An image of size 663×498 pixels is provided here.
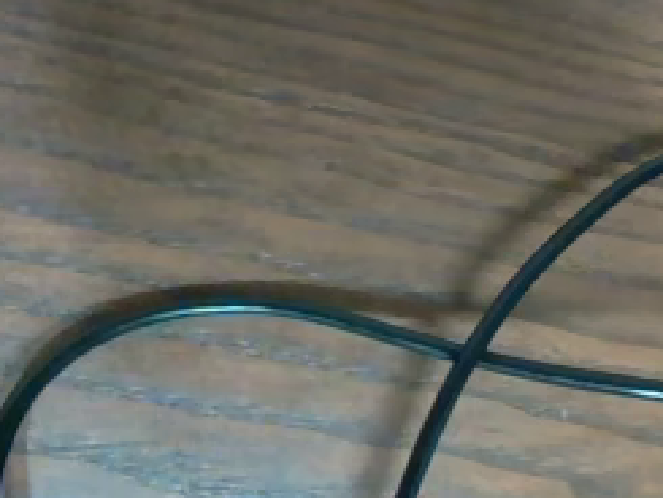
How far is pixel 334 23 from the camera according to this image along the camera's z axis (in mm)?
208

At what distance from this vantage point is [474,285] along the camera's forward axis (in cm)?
21.2

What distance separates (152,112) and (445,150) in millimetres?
64

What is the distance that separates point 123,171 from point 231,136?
23mm

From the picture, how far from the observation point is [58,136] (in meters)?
0.199

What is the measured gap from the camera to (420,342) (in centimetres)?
20.7

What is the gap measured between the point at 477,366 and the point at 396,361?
2.0cm

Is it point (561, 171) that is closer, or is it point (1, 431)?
point (1, 431)

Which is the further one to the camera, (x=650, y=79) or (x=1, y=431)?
(x=650, y=79)

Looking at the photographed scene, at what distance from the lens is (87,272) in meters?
0.200

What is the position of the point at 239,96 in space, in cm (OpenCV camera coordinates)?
(-1.9, -3.3, 20.5)

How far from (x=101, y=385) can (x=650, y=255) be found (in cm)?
13.4

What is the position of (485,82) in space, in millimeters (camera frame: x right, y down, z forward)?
(38, -40, 214)

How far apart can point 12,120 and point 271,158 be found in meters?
0.051

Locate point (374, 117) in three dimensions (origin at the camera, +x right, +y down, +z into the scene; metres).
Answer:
(0.011, -0.030, 0.209)

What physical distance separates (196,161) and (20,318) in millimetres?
48

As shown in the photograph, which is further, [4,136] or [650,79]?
[650,79]

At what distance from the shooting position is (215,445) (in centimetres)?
20.2

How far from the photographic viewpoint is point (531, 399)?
0.214 meters

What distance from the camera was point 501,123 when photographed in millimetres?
214

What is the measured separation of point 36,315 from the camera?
19.8cm
